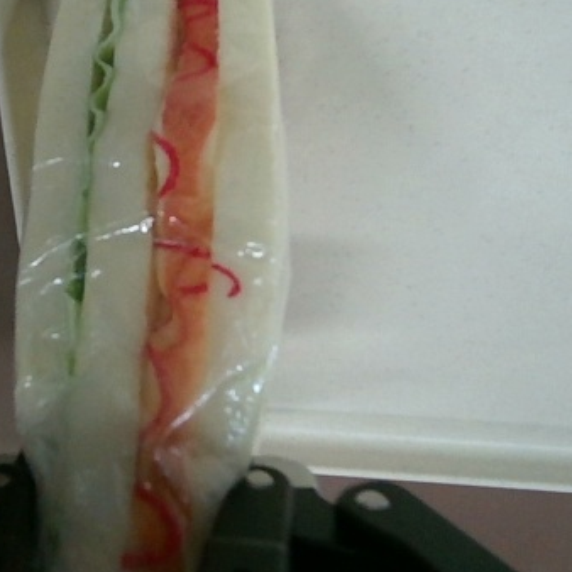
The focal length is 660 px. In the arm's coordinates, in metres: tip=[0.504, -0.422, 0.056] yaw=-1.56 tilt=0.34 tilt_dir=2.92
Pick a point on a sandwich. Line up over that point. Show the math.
Sandwich: pixel (149, 254)
Where the gripper would land: (172, 292)
Offset right in the image ≈ 0.006 m, after correcting for the viewing angle (in raw pixels, the point is left of the landing spot)
Offset up in the image ≈ 0.062 m
Image right, in the arm's axes = (cos(yaw), sin(yaw)) = (cos(-1.56), sin(-1.56)) = (0.011, -1.000)
Image up, in the arm's axes = (-sin(yaw), cos(yaw)) = (1.000, 0.011)
Move = offset right × image right + offset up × image up = 0.006 × (0.011, -1.000) + 0.062 × (1.000, 0.011) = (0.062, -0.005) m
Target = tip + move = (0.504, -0.422) + (0.062, -0.005) = (0.566, -0.427) m
Distance to move = √(0.062² + (-0.005)²) = 0.062 m
Already lined up (within 0.02 m)? 0.062 ≥ 0.02, so no
